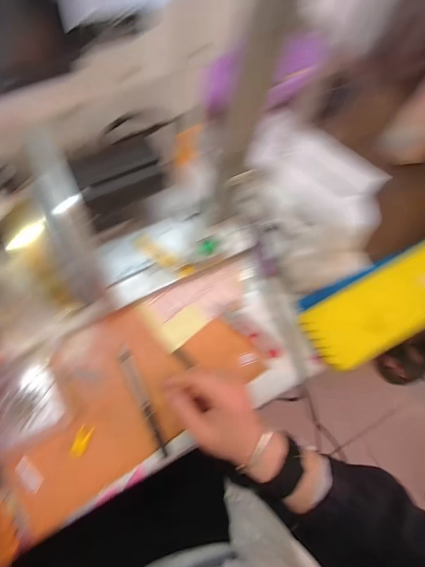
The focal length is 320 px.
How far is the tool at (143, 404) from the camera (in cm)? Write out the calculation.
Edge pixels: (121, 350), (169, 456)
Actual span across the view ~ 14.0 cm
Apparent span = sqrt((169 - 121)**2 + (456 - 350)**2) = 116 px
Depth = focal length * actual span / apparent span = 320 * 14.0 / 116 = 38.6 cm
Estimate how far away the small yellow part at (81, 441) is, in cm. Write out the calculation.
Edge pixels: (87, 426), (75, 457)
Actual span across the view ~ 3.8 cm
Apparent span = sqrt((87 - 75)**2 + (457 - 426)**2) = 33 px
Depth = focal length * actual span / apparent span = 320 * 3.8 / 33 = 36.8 cm
